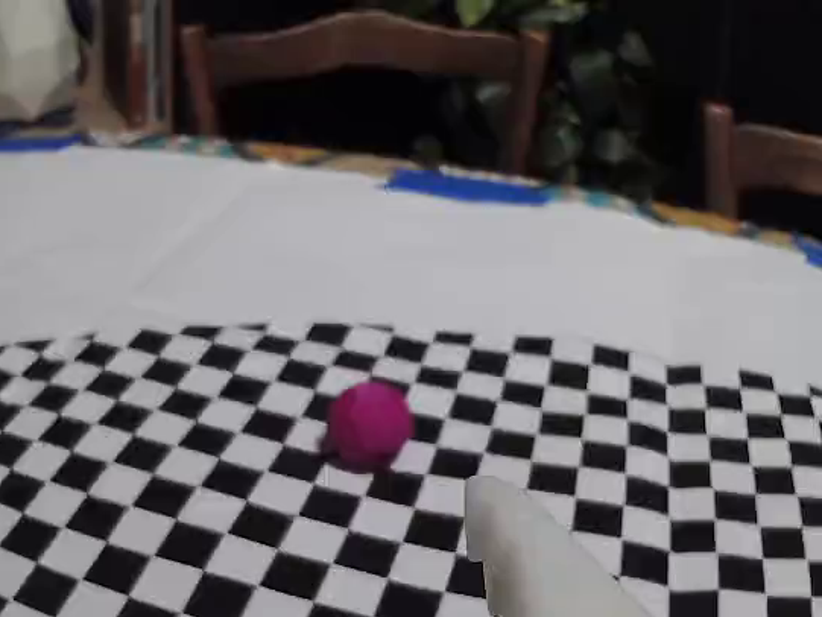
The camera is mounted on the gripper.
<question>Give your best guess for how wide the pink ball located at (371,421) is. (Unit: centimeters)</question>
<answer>3.4 cm</answer>
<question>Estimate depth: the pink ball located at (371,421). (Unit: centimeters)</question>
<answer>31.6 cm</answer>
